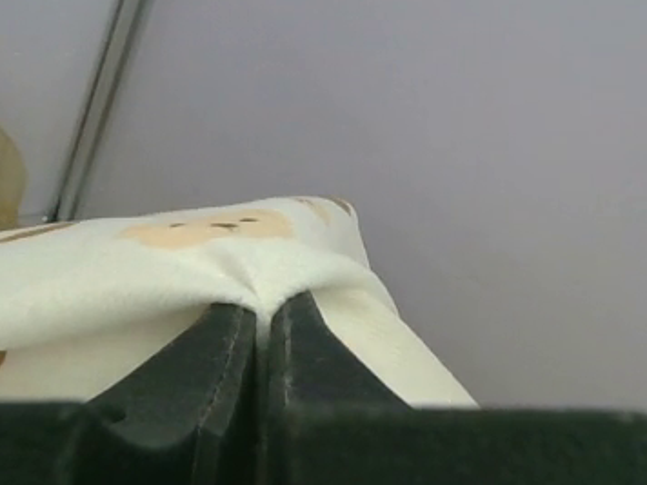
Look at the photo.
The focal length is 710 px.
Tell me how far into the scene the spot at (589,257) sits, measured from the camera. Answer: 42.0 cm
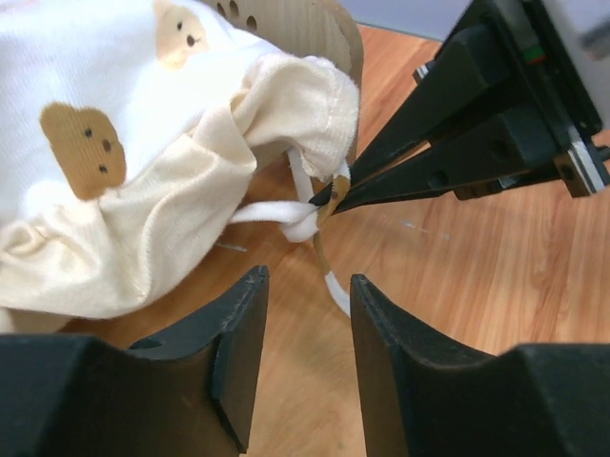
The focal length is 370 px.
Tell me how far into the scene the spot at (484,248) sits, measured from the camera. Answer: 28.5 cm
